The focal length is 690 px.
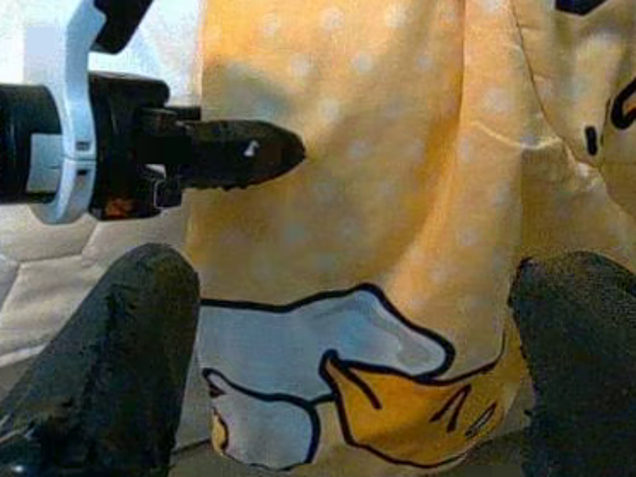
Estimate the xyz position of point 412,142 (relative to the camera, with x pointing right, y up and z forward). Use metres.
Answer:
(0.044, 0.045, 0.327)

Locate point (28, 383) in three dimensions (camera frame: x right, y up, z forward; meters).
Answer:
(-0.028, -0.014, 0.067)

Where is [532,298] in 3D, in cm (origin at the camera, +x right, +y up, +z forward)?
(2.9, -0.8, 9.6)

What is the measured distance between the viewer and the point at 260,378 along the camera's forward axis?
420 mm

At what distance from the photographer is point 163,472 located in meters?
0.076

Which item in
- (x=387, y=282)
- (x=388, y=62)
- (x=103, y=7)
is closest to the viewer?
(x=103, y=7)

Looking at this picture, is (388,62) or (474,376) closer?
(388,62)

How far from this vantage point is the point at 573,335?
8.5cm

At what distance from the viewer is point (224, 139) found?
11.58 inches

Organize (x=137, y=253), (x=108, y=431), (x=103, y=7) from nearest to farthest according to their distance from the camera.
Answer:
(x=108, y=431) → (x=137, y=253) → (x=103, y=7)

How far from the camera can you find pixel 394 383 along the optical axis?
407 mm

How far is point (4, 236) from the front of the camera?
0.376 metres

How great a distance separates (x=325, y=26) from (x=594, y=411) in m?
0.268

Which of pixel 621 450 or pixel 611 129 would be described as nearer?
pixel 621 450

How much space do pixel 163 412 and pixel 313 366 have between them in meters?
0.339

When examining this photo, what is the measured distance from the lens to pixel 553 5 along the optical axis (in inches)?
11.74

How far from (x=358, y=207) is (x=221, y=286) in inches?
3.53

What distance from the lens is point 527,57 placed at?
0.306 meters

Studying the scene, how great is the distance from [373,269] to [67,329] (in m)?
0.301

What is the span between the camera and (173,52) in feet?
1.101

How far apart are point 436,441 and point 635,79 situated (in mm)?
252

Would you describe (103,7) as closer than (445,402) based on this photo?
Yes
